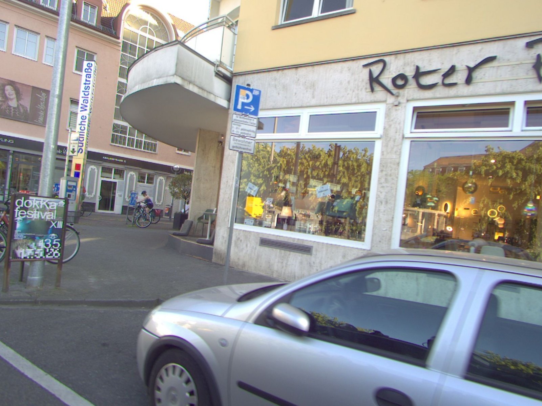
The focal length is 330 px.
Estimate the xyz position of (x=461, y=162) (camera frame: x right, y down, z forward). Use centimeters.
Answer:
(552, -114, 963)

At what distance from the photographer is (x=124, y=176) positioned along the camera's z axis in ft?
76.4

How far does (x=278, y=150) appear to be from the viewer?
365 inches

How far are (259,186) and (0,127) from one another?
18531 mm

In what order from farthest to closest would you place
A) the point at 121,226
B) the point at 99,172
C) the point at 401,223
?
the point at 99,172 → the point at 121,226 → the point at 401,223

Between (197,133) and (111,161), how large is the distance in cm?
1430

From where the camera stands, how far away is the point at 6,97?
751 inches

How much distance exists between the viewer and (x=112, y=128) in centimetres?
2272

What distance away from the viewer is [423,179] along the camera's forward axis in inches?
417

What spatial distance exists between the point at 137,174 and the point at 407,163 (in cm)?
2137

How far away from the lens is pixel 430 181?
952cm

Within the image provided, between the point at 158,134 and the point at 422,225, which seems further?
the point at 158,134

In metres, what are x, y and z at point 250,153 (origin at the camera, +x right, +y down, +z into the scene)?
(-0.32, -0.73, 5.21)

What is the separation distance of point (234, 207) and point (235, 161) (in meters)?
1.02

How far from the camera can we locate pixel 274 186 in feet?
30.3

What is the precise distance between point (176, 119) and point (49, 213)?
5.51 m

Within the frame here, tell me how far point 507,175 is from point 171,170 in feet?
67.7

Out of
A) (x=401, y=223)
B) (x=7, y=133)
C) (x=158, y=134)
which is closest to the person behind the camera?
(x=401, y=223)

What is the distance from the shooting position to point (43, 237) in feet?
15.6

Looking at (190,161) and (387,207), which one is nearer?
(387,207)

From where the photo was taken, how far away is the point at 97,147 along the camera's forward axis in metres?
22.1

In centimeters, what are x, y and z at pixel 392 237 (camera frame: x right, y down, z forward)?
(213, 57, 580)

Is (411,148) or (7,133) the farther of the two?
(7,133)
